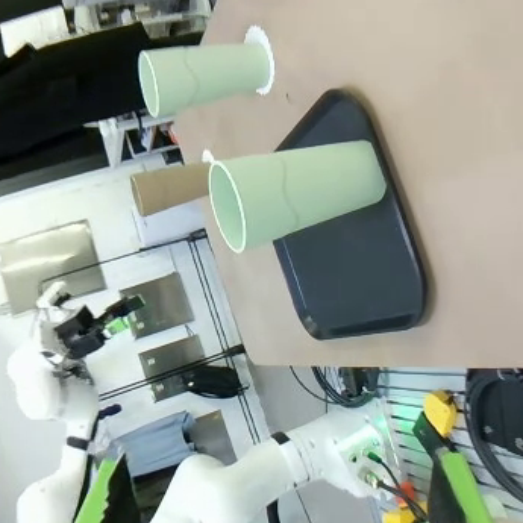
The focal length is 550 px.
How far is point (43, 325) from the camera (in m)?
0.985
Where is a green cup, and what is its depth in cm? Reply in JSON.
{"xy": [182, 79], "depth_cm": 62.7}
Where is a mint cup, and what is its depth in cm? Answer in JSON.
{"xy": [273, 194], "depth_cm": 47.4}
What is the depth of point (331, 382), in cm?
116.3
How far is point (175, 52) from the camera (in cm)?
63.0
